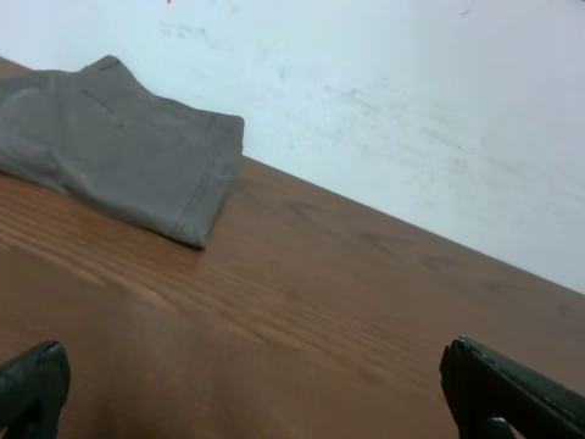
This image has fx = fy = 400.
The grey fabric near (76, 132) - right of the hand or not?
A: Yes
B: No
-> B: No
What forward advance puts the fingertips level with the grey fabric?
A: 15.6 cm
B: 34.1 cm
-> B: 34.1 cm
